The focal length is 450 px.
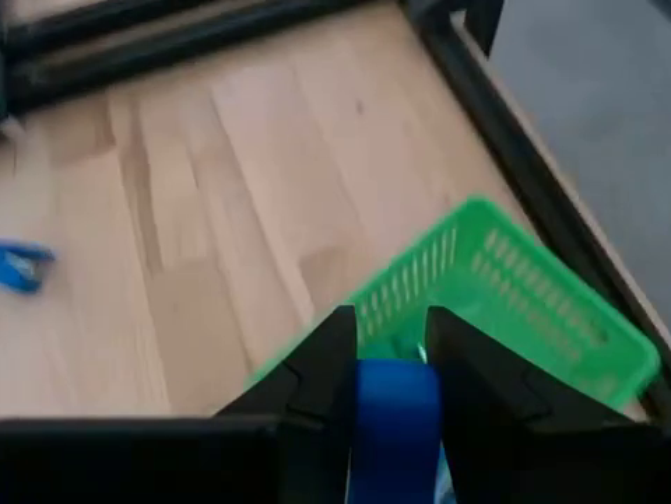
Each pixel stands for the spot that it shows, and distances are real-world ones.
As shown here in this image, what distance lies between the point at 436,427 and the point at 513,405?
0.03m

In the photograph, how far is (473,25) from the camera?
323mm

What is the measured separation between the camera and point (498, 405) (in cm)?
6.4

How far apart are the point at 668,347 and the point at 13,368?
0.37 m

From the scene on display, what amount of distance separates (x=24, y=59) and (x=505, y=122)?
35.7 centimetres

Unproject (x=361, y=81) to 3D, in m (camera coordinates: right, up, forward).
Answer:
(0.019, 0.126, 0.334)

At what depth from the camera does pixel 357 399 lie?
0.08 metres

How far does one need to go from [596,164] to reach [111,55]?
121.3cm

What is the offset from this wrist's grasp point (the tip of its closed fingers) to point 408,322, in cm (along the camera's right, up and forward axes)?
(2.7, -2.2, 15.2)

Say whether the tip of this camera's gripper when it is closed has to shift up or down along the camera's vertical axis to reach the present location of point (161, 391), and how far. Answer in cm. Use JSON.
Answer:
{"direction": "down", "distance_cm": 6.0}

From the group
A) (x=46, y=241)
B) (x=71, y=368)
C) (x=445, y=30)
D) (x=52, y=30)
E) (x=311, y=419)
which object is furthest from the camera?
(x=52, y=30)

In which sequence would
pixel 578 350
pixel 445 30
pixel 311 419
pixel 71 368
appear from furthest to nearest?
1. pixel 445 30
2. pixel 71 368
3. pixel 578 350
4. pixel 311 419

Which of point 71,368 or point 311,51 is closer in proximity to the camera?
point 71,368

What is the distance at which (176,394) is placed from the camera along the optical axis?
25.9 cm

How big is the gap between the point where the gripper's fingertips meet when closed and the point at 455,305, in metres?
0.16

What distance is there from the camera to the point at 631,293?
0.24m

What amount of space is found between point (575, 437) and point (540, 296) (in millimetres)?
197

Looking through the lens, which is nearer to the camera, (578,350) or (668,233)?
(578,350)

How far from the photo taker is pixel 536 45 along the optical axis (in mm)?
1363

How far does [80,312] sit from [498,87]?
0.30 m

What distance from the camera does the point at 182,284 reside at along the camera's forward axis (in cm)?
28.4

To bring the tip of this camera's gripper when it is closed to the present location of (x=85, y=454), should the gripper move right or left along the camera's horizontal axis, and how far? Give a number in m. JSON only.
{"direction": "left", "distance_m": 0.034}

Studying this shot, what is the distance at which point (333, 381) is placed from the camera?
69mm

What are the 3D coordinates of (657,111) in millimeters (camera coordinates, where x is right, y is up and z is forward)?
(913, 398, 1233)

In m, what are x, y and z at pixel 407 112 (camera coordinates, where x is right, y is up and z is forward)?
(0.051, 0.099, 0.319)

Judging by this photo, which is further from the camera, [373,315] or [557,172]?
[557,172]

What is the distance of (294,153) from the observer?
314mm
